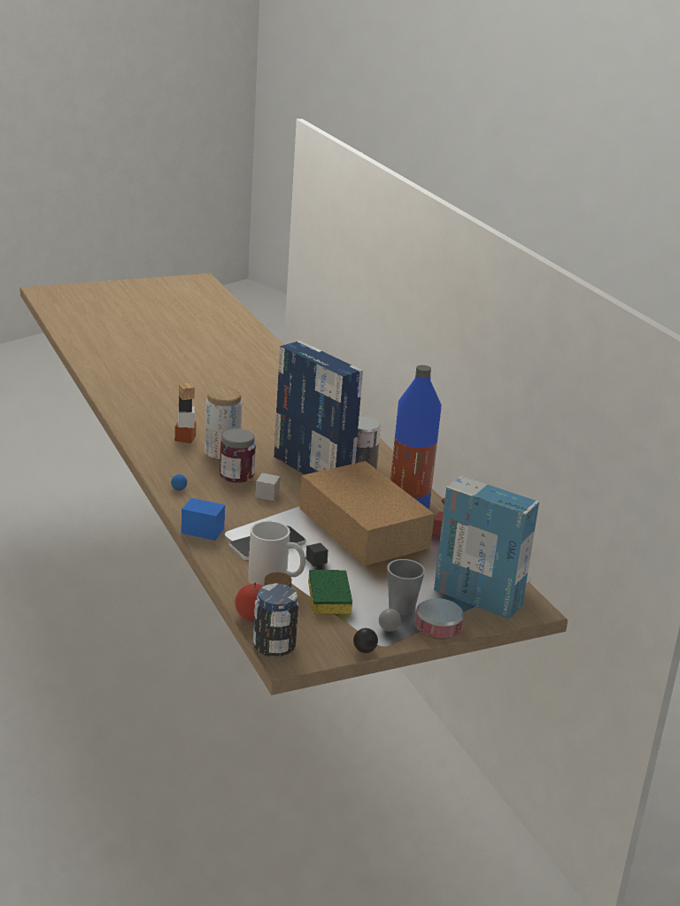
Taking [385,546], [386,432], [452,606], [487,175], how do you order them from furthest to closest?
[487,175]
[386,432]
[385,546]
[452,606]

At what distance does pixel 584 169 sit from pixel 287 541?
10.534ft

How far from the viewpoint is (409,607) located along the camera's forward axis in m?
2.29

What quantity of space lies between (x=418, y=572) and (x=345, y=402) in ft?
1.54

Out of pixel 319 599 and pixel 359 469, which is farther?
pixel 359 469

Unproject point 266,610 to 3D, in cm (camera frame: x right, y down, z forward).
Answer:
(-12.2, 26.3, 211.9)

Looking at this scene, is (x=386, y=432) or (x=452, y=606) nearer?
(x=452, y=606)

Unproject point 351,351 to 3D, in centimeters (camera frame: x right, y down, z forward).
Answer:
(3.4, -29.2, 367.3)

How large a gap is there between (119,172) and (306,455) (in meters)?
3.37

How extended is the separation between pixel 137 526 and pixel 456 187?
2.22m

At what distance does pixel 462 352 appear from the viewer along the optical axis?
10.131 feet

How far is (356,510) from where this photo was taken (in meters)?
2.47

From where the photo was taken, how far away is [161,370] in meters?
3.22

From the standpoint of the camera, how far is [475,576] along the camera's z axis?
2.32 metres

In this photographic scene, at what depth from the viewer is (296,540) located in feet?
8.18

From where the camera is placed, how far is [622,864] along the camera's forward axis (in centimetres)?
273.9

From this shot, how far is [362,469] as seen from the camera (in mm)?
2631

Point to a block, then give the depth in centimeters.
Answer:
(267, 487), 263.5 centimeters
